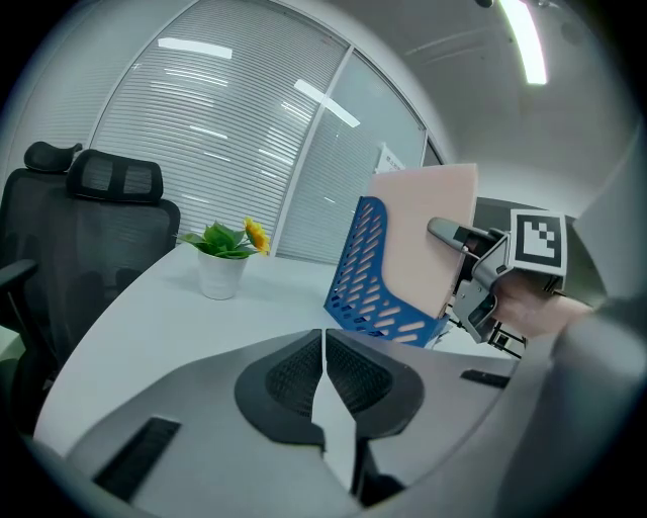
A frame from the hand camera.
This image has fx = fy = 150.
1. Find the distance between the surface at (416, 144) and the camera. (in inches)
44.0 in.
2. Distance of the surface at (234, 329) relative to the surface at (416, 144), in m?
1.814 m.
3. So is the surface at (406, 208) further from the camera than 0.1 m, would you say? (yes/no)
Yes.
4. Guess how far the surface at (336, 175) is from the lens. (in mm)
826 mm.
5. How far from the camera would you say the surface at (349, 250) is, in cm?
35.9 cm.
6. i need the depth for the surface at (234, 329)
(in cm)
21.8 cm.
